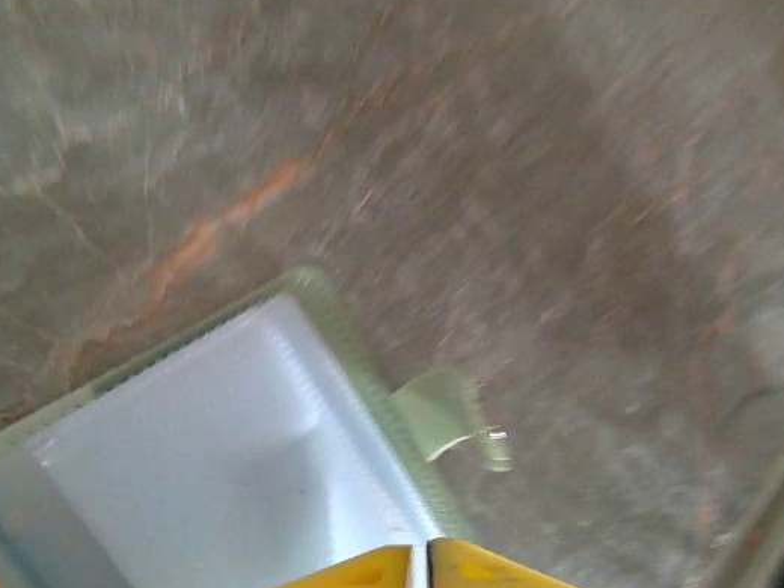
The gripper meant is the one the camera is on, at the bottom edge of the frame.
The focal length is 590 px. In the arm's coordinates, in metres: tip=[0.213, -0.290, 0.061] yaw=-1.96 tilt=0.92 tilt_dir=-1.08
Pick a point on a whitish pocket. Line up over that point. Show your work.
Whitish pocket: pixel (195, 442)
Going straight down, the gripper lands at: (283, 548)
Gap right in the picture ≈ -0.021 m
Gap up in the picture ≈ 0.023 m
Picture right, in the arm's axes = (cos(yaw), sin(yaw)) = (cos(-1.96), sin(-1.96)) = (-0.379, -0.925)
Picture up, in the arm's axes = (-sin(yaw), cos(yaw)) = (0.925, -0.379)
Move = gap right * picture right + gap up * picture up = -0.021 * (-0.379, -0.925) + 0.023 * (0.925, -0.379) = (0.029, 0.011) m
New position = tip + move = (0.213, -0.290) + (0.029, 0.011) = (0.242, -0.279) m
Distance to move = sqrt(0.029^2 + 0.011^2) = 0.031 m
Lined up before the move (within 0.02 m)? 0.031 >= 0.02, so no
